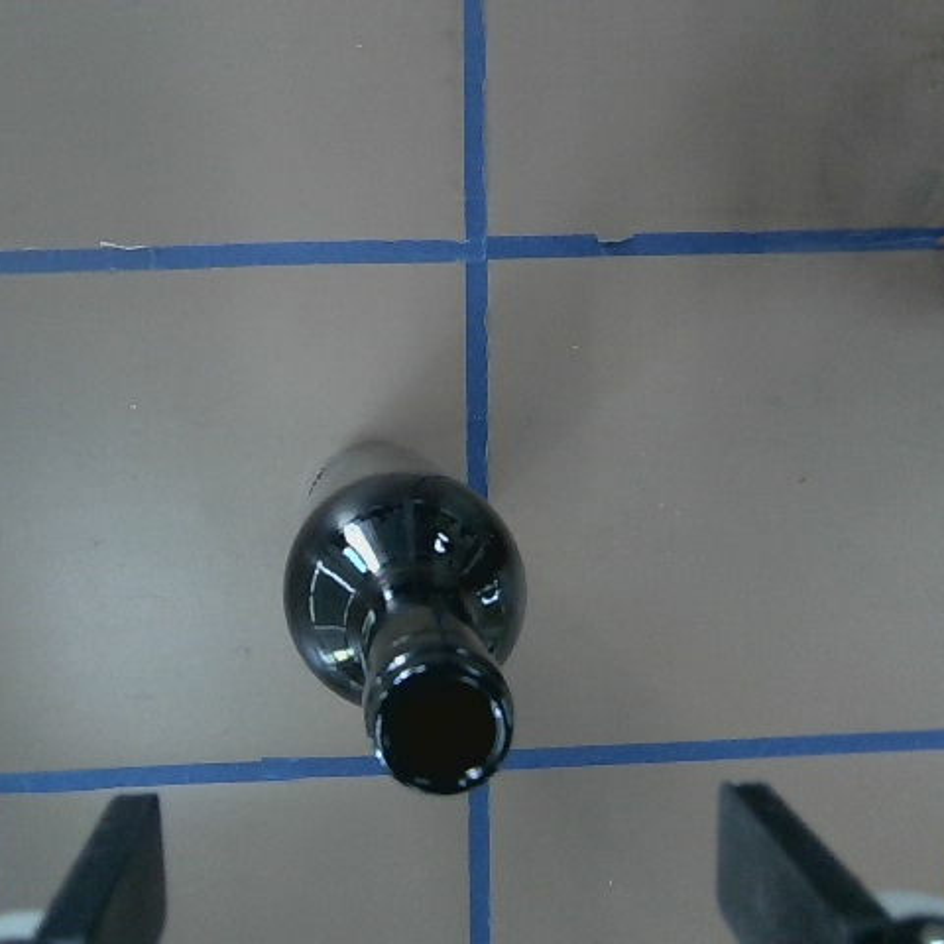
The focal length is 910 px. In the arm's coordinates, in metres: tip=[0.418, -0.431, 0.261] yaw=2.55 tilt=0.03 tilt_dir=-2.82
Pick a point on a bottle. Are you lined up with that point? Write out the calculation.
Bottle: at (404, 581)
Spot straight below the gripper: (429, 779)
Offset right in the picture ≈ 0.000 m
Offset up in the picture ≈ 0.025 m
Picture right, in the arm's axes = (cos(yaw), sin(yaw)) = (cos(2.55), sin(2.55)) = (-0.830, 0.558)
Picture up, in the arm's axes = (-sin(yaw), cos(yaw)) = (-0.558, -0.830)
Move = offset right × picture right + offset up × picture up = 0.000 × (-0.830, 0.558) + 0.025 × (-0.558, -0.830) = (-0.014, -0.021) m
Goal = tip + move = (0.418, -0.431) + (-0.014, -0.021) = (0.404, -0.452) m
Distance to move = √((-0.014)² + (-0.021)²) = 0.025 m
Lined up (within 0.02 m)? 0.025 ≥ 0.02, so no
